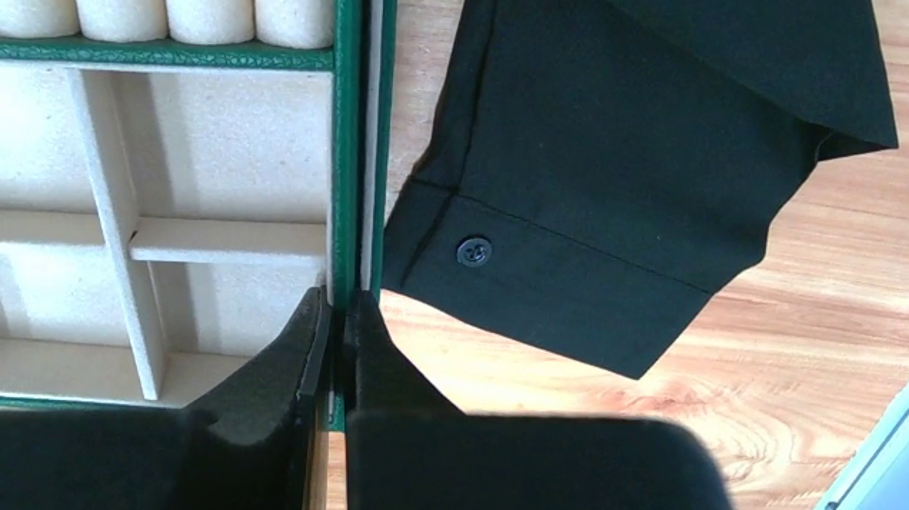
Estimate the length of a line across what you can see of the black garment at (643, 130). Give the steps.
True size ≈ 12.9 cm
Endpoints: (435, 130), (893, 130)
Apparent size = 893 − 435 = 458 px
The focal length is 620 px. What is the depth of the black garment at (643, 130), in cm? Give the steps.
Depth = focal length × true size ÷ apparent size = 620 × 12.9 ÷ 458 = 17.5 cm
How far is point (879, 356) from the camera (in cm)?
25.3
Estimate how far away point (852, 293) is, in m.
0.237
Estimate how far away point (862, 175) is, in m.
0.211
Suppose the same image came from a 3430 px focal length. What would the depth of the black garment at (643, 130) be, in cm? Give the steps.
Depth = focal length × true size ÷ apparent size = 3430 × 12.9 ÷ 458 = 96.6 cm
